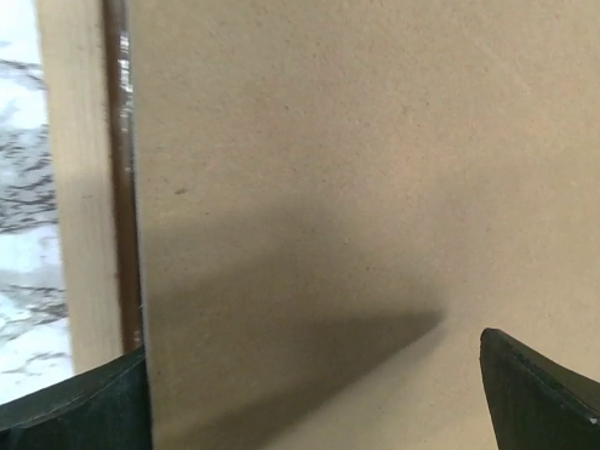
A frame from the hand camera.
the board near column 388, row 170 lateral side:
Right
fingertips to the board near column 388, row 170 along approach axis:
4 centimetres
